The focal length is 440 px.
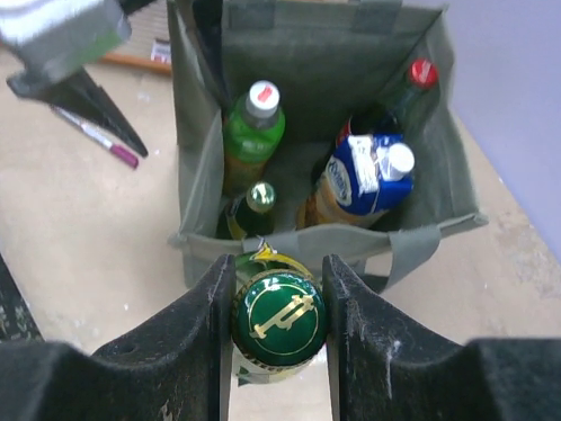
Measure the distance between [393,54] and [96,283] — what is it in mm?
437

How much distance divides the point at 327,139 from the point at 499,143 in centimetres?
29.4

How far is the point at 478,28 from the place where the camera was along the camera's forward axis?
0.658 m

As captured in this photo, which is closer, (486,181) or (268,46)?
(268,46)

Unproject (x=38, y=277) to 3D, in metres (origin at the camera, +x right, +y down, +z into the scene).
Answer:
(-0.295, 0.082, 0.537)

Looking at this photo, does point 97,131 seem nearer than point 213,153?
No

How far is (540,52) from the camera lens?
0.594m

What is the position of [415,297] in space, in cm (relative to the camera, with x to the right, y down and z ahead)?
(19.6, 12.7, 63.9)

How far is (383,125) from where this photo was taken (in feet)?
1.550

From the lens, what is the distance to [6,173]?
56.5 centimetres

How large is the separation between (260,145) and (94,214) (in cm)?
25.4

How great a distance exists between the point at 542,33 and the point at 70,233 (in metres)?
0.670

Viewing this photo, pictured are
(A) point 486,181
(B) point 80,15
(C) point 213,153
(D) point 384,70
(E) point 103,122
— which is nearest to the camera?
(B) point 80,15

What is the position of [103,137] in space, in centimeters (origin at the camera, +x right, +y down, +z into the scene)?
(-24.0, -9.8, 60.0)

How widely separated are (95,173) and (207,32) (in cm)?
38.7

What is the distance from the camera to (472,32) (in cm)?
66.7

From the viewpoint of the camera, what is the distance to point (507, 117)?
2.234ft

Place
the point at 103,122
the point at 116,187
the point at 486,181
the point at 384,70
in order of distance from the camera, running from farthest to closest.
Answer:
the point at 486,181 → the point at 116,187 → the point at 384,70 → the point at 103,122

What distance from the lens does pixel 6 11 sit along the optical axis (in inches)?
6.57

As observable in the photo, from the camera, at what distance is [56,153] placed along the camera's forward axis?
58.6cm

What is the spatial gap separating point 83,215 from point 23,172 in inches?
3.79

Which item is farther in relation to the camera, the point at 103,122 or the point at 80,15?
the point at 103,122

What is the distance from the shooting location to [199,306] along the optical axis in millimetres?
98
